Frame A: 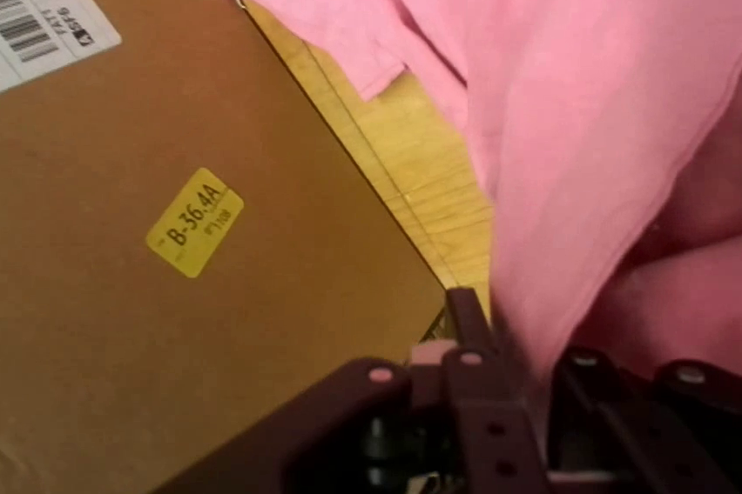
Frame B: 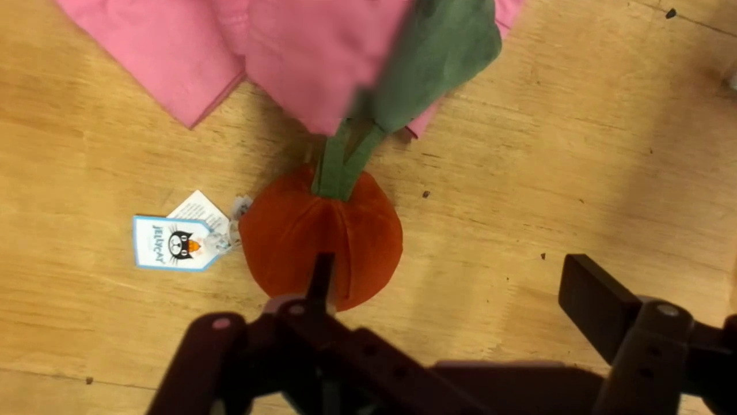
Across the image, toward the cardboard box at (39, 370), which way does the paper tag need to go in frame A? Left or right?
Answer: Left.
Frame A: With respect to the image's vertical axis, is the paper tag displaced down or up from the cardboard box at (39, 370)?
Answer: Up.
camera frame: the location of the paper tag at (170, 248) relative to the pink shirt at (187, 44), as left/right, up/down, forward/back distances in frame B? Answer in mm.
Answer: Left 28 millimeters; down 107 millimeters; forward 39 millimeters.
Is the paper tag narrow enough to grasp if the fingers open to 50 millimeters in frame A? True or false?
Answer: True.
